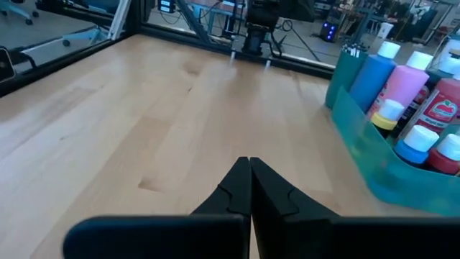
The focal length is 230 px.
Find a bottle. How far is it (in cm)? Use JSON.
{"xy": [379, 65], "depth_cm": 39.7}
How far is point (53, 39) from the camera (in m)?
2.55
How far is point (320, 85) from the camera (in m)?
0.65
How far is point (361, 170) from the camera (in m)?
0.35
